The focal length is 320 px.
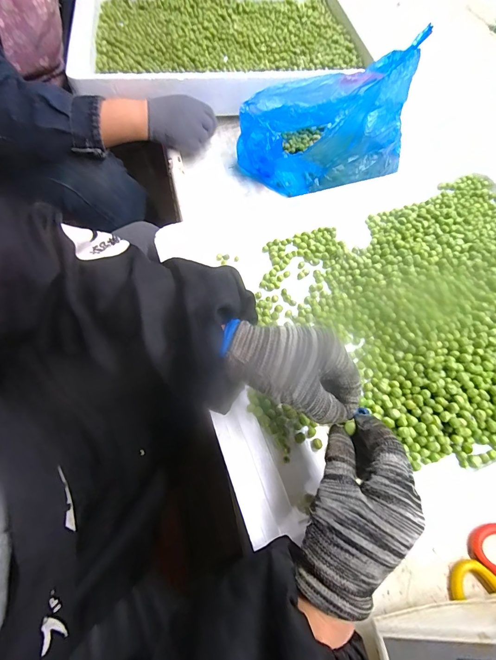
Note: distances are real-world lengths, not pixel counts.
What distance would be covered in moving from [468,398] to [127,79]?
675 mm

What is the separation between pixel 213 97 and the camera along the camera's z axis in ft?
1.847

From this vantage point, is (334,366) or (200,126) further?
(200,126)

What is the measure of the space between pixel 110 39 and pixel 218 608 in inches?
35.61

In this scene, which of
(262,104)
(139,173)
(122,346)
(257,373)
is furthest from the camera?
(139,173)

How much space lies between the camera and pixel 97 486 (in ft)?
1.397

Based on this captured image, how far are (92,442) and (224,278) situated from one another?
33.7 cm

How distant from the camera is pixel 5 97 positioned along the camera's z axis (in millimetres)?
469

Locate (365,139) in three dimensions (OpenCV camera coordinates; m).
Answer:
(0.173, -0.281, 0.474)

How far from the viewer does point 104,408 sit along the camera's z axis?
441 millimetres

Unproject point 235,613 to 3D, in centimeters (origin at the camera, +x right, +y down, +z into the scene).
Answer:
(-0.8, 18.5, 21.0)

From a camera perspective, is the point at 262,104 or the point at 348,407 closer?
the point at 348,407

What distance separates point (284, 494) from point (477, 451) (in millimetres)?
207

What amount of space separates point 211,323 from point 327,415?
11.2 cm

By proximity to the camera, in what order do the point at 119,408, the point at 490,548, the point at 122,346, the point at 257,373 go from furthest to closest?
the point at 119,408
the point at 490,548
the point at 122,346
the point at 257,373

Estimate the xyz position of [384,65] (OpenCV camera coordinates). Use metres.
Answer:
(0.213, -0.415, 0.504)

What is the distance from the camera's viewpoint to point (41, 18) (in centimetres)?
53.3

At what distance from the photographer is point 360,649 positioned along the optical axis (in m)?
0.222

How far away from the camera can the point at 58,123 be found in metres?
0.487

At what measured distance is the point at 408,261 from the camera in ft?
1.381

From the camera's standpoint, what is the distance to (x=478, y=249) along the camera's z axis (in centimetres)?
44.0

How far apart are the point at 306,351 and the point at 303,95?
0.502 m

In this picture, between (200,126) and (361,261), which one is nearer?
(361,261)
